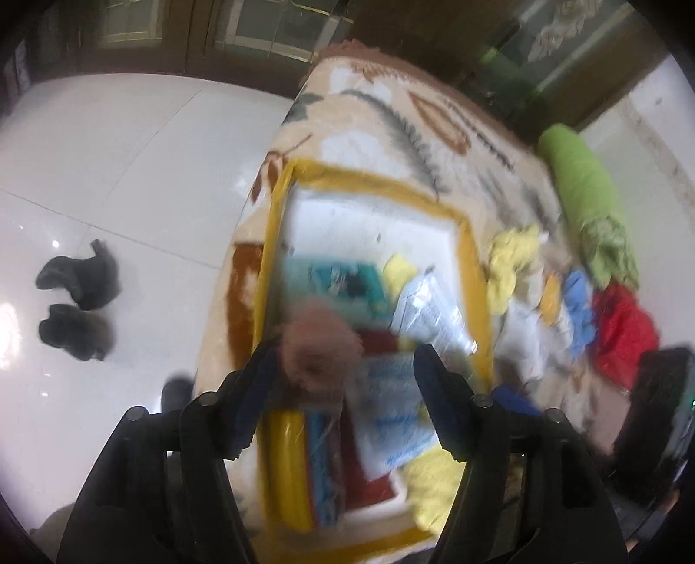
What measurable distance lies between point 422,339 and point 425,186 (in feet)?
0.62

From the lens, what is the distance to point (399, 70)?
1.356 ft

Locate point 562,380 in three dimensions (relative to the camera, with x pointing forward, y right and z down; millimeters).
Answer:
(336, 382, 164)

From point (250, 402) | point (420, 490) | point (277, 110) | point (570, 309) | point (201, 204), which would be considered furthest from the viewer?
point (277, 110)

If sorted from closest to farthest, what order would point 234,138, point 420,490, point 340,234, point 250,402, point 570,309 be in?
point 250,402, point 420,490, point 340,234, point 570,309, point 234,138

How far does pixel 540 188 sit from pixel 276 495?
733 millimetres

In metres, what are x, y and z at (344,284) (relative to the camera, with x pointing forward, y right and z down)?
(0.192, 0.000, -0.002)

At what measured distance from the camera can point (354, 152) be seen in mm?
272

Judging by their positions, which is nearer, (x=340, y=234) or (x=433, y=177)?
(x=340, y=234)

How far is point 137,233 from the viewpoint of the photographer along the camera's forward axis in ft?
1.73

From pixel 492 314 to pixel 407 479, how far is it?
0.700 ft

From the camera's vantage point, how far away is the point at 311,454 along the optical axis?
0.426 ft

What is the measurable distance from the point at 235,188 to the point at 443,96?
576mm

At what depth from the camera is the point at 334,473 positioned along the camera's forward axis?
13.4 centimetres

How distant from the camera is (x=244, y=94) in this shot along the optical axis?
0.77 metres

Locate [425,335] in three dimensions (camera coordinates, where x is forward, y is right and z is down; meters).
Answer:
(0.201, 0.063, 0.037)

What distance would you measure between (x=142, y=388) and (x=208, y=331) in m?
0.47

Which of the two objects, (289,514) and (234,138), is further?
(234,138)

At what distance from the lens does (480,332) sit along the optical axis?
224mm

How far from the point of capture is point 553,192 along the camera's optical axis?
1.655ft

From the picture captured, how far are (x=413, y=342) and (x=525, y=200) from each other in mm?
458

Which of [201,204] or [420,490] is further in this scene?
[201,204]

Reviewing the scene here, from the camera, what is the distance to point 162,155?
0.60 m
